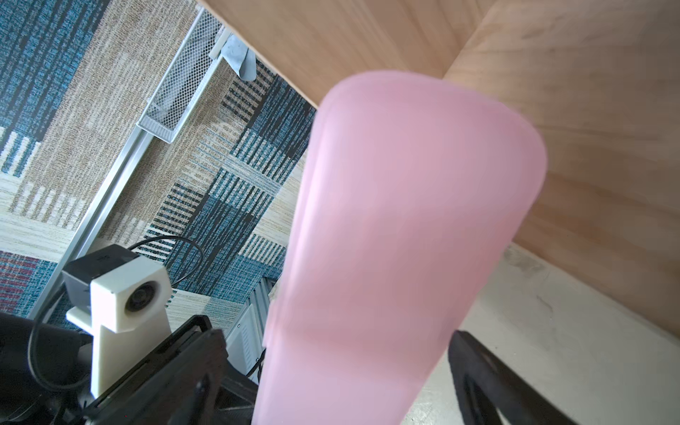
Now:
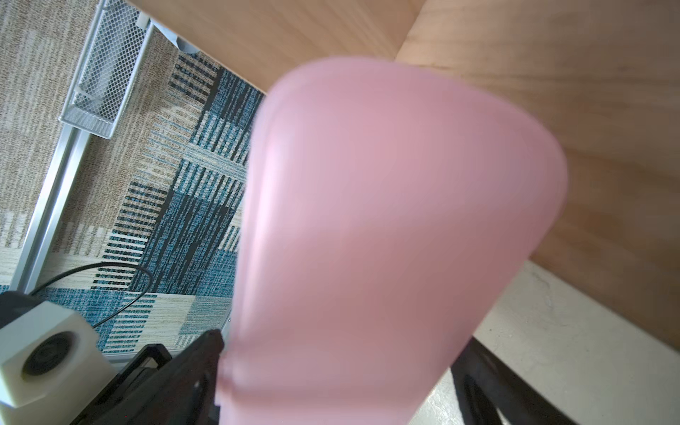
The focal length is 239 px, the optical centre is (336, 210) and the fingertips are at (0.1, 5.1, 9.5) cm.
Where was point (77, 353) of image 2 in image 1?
[155, 304]
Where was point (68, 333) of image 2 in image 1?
[156, 284]
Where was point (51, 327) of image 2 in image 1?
[148, 275]
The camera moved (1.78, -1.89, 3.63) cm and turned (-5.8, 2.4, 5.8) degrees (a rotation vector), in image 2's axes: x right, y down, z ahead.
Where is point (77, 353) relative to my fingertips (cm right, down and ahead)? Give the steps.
Same point in image 1: (155, 304)
Lens distortion: small
With the camera's turn undone = (155, 304) rotated by (5.8, -2.4, -5.8) degrees = (155, 297)
Shift in x = 155 - 77 = 78 px
Pixels from centre = 155 - 336 = -181 px
Depth = (focal length × move right - pixels from centre × move ahead) / shift = (239 × 1.78 - (-181) × 3.63) / 78 = (425.42 - (-657.03)) / 78 = 1082.45 / 78 = 13.9 cm
Right of the camera ≈ -15.1 cm
Down from the camera ≈ 7.8 cm
From the fingertips = (right, down, depth) - fingertips = (-15.1, 7.8, 13.9) - (0.1, 5.1, 9.5) = (-15.2, 2.7, 4.4) cm
Between the fingers? no
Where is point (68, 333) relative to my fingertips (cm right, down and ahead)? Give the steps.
Same point in image 1: (156, 284)
Lens distortion: small
With the camera's turn undone = (156, 284) rotated by (5.8, -2.4, -5.8) degrees = (153, 278)
Shift in x = 153 - 68 = 85 px
Pixels from centre = 153 - 336 = -183 px
Depth = (focal length × move right - pixels from centre × move ahead) / shift = (239 × 1.78 - (-183) × 3.63) / 85 = (425.42 - (-664.29)) / 85 = 1089.71 / 85 = 12.8 cm
Right of the camera ≈ -14.4 cm
Down from the camera ≈ 6.2 cm
From the fingertips = (right, down, depth) - fingertips = (-14.4, 6.2, 12.8) - (0.1, 5.1, 9.5) = (-14.5, 1.1, 3.3) cm
Between the fingers? no
